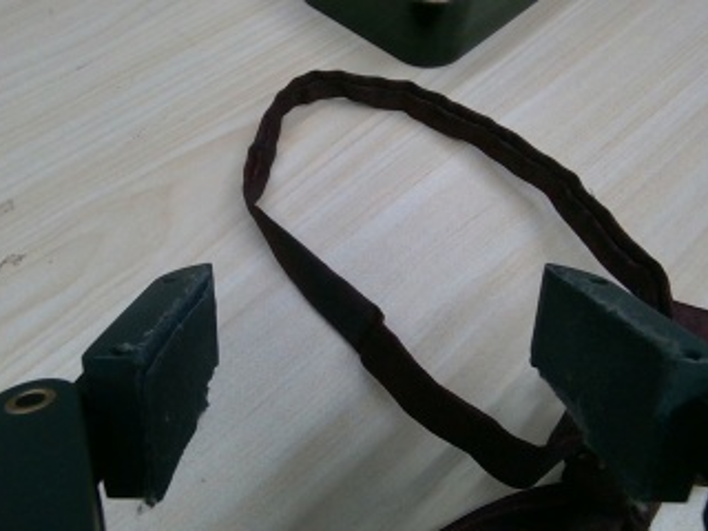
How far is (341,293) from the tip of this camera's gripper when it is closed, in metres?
0.044

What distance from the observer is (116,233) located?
173 mm

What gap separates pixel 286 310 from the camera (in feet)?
0.517

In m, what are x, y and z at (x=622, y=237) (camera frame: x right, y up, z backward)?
(0.089, 0.009, -0.162)

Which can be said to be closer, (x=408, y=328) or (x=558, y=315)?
(x=558, y=315)

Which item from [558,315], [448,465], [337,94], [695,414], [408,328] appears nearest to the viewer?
[695,414]

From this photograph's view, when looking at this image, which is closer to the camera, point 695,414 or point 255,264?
point 695,414

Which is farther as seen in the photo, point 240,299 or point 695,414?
point 240,299

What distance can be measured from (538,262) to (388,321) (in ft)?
0.185

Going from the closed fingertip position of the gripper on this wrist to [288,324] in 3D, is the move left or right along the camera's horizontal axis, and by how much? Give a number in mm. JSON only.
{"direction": "left", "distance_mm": 26}

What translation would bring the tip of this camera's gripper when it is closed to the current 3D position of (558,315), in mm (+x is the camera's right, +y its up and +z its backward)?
(35, -2, 19)

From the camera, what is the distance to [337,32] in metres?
0.228

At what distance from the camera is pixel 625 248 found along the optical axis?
0.160 m

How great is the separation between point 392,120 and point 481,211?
0.180ft

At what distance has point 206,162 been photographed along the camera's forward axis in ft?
0.620

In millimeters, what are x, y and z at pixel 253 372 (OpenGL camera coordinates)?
(-31, -33, -147)

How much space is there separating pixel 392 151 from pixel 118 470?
0.152m

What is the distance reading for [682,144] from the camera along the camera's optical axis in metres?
0.191

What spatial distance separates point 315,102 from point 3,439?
0.579 ft

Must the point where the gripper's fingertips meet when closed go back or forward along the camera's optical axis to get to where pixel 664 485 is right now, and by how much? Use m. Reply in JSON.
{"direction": "back", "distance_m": 0.041}

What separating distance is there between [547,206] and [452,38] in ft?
0.276

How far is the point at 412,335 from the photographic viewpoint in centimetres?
15.3

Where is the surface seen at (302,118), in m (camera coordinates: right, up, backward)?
(-0.022, 0.061, -0.200)

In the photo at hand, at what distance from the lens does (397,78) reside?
211 mm

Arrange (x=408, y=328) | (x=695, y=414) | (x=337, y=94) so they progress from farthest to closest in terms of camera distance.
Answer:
(x=337, y=94)
(x=408, y=328)
(x=695, y=414)

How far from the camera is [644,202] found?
0.585 feet

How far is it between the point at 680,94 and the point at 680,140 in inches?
1.08
